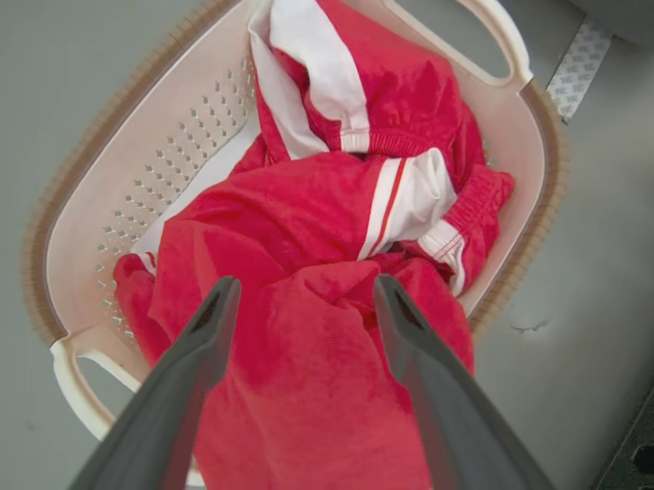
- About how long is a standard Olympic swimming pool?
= 50 metres
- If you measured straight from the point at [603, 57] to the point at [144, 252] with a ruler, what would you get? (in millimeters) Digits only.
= 528
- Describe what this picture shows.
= Red fabric with white stripes, apparently clothing, lies in a pale basket on a grey floor, with two dark gripper fingers reaching in from the bottom edge.
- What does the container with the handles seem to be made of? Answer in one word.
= Plastic
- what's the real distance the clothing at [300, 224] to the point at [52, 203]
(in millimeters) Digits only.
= 140
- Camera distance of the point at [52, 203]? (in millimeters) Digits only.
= 170
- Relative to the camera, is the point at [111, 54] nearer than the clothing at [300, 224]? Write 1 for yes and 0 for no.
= 0
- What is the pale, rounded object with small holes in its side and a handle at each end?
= It is a laundry basket.
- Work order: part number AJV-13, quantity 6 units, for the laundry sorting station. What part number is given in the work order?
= AJV-13
